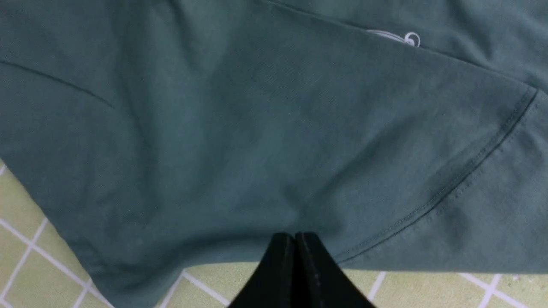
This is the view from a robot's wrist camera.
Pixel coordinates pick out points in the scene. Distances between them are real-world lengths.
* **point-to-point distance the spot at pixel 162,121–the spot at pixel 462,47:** 17.8 cm.
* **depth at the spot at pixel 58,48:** 26.3 cm.
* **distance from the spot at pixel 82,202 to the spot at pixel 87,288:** 5.1 cm.
